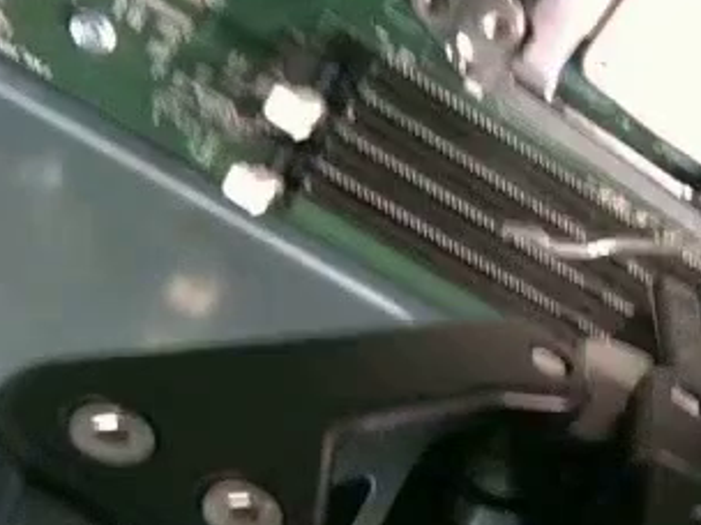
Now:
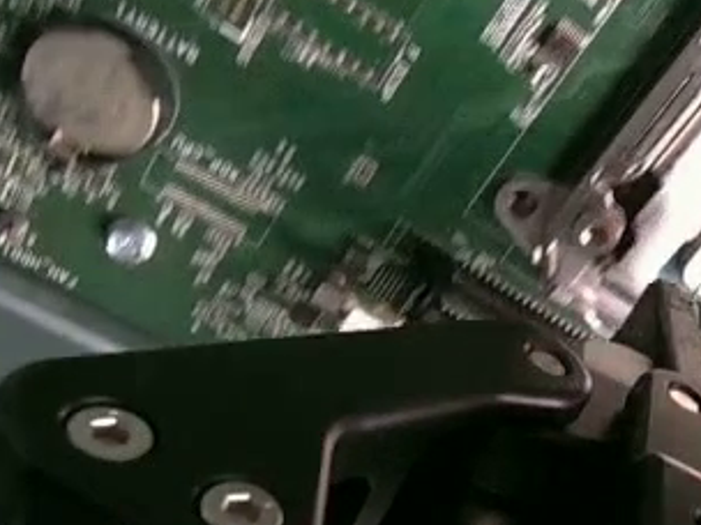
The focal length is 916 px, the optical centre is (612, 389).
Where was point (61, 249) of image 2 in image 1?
[34, 39]
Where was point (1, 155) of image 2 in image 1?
out of view
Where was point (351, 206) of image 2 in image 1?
out of view
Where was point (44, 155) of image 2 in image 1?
out of view
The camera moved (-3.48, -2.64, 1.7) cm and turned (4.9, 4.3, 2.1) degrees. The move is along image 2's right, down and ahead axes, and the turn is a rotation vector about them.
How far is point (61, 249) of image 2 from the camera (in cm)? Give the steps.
In image 1: (34, 39)
Lens distortion: too large to triangulate
Depth by eye ≈ 16.2 cm
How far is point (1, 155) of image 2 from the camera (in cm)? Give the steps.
In image 1: out of view, so can't triangulate
Depth by eye ≈ 15.2 cm
